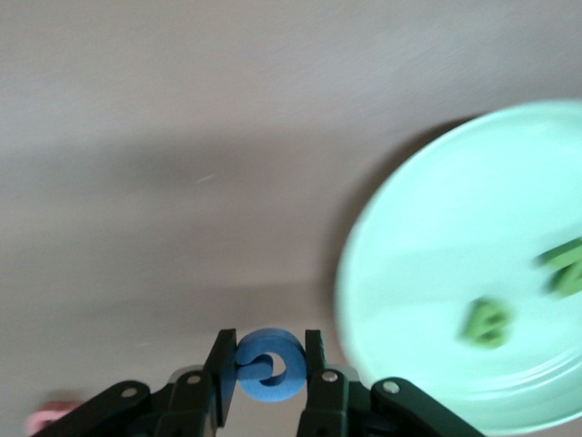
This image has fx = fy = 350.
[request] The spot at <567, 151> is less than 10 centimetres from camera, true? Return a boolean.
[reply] False
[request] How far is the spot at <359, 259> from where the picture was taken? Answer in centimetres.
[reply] Roughly 19.9 centimetres
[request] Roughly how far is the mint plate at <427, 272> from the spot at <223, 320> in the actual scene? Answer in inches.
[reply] Roughly 5.2 inches
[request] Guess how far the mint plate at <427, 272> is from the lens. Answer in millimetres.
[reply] Roughly 212 millimetres
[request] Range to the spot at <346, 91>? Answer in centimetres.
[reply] Roughly 18.8 centimetres
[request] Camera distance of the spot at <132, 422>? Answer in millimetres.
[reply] Roughly 102 millimetres
